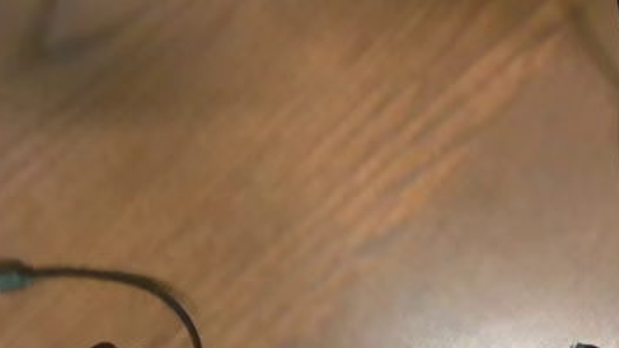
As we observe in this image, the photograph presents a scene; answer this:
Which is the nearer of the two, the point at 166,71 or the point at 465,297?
the point at 465,297

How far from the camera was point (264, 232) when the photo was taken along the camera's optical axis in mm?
360

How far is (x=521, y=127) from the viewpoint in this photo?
1.183 feet

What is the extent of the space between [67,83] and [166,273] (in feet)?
0.452

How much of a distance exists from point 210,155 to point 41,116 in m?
0.111

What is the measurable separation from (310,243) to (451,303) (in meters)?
0.095

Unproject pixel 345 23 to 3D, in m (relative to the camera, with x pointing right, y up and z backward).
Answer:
(0.024, 0.098, -0.374)

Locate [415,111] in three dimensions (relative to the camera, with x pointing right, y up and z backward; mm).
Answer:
(69, 40, -365)

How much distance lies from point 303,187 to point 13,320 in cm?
19.6

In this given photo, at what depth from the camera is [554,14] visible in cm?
36.8

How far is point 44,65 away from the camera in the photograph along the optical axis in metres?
0.379

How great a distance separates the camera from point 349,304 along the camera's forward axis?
1.155 ft

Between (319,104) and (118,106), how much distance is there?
128mm

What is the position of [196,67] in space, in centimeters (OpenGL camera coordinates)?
(-7.2, 6.9, -37.5)

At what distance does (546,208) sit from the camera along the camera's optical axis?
0.354 m

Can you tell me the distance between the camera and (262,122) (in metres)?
0.368

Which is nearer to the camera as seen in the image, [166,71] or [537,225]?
[537,225]

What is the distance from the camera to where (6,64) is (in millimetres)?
380

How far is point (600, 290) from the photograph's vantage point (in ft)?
1.135

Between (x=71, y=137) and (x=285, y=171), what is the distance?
0.453 feet
